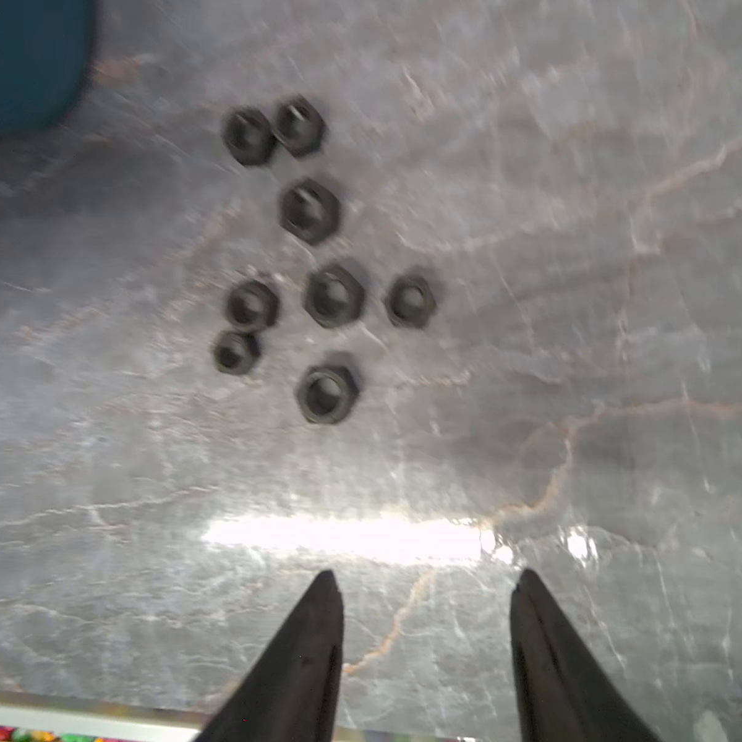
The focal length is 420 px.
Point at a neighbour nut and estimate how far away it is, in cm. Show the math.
Pixel: (248, 135)
Opposite edges: (226, 144), (271, 129)
Size in the image = √((271 - 226)² + (144 - 129)²) = 47 px
Actual size ≈ 2.1 cm
Depth = focal length · actual size / size in the image = 420 · 2.1 / 47 = 18.8 cm
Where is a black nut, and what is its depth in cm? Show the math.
Pixel: (310, 207)
Opposite edges: (293, 235), (324, 188)
Size in the image = √((324 - 293)² + (235 - 188)²) = 56 px
Actual size ≈ 2.3 cm
Depth = focal length · actual size / size in the image = 420 · 2.3 / 56 = 17.2 cm
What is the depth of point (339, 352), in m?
0.188
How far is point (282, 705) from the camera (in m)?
0.064
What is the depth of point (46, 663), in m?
0.204
